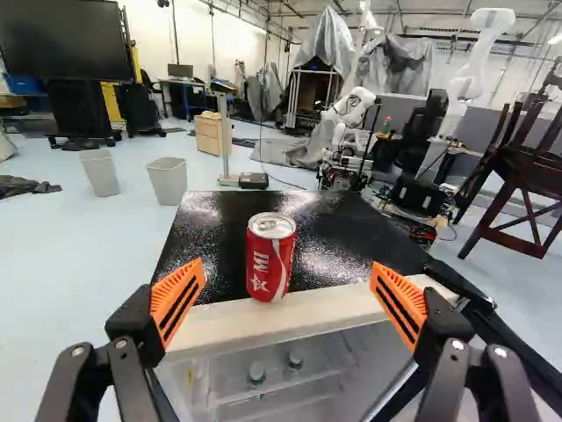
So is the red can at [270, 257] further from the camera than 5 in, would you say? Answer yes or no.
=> Yes
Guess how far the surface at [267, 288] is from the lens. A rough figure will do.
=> I'd say 26 cm.
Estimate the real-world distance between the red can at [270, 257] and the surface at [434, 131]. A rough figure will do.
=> Straight line: 248 cm.
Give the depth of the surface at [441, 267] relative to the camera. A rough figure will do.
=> Close to 35 cm.
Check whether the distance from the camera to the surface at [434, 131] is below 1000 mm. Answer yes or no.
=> No
